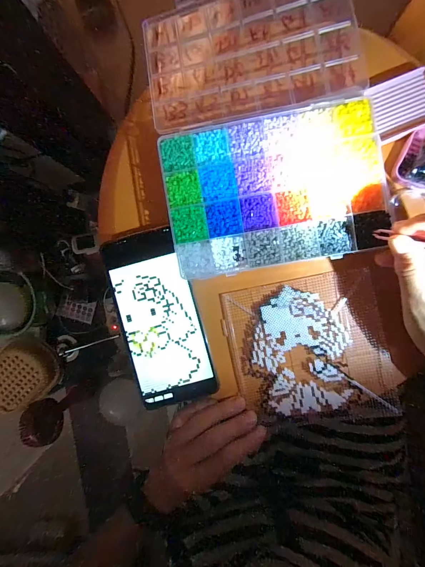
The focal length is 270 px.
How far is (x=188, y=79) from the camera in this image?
0.841 ft

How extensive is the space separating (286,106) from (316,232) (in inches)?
4.52

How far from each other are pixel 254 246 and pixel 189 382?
14.3 centimetres

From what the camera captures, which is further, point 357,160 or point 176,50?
point 176,50

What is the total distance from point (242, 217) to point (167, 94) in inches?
5.34

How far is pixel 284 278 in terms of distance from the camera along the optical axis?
269 mm

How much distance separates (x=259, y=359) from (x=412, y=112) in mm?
266

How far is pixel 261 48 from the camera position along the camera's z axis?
25.3 cm

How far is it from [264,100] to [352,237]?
0.15 meters

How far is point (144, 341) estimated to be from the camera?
0.26 m

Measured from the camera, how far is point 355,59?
23.8cm

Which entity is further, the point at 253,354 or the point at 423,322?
the point at 253,354

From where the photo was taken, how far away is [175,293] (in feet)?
0.86

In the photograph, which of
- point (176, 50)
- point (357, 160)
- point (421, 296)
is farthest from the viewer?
point (176, 50)

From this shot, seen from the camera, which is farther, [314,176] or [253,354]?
[253,354]

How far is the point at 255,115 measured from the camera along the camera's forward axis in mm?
243

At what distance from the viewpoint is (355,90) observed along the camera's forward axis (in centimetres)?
23.9

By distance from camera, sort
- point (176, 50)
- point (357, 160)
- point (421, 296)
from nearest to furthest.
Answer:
point (421, 296) → point (357, 160) → point (176, 50)

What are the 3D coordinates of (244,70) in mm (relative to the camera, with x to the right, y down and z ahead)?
(30, -197, 253)

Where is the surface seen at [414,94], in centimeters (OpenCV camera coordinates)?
(18.2, -17.0, 24.6)

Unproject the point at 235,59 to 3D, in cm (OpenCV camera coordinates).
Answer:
(2.2, -20.8, 25.3)

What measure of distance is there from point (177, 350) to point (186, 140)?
193 millimetres

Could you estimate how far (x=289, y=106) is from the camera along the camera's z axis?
0.24 m
